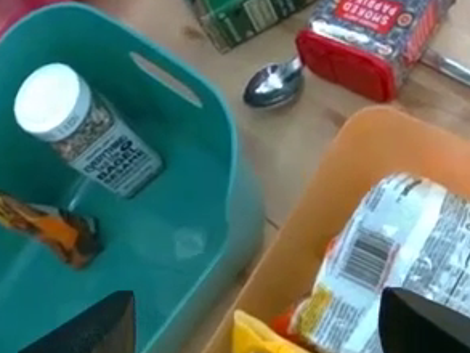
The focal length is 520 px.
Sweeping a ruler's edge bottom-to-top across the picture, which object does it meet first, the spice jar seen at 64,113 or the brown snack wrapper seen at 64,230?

The brown snack wrapper

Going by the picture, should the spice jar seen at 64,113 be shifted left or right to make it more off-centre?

Left

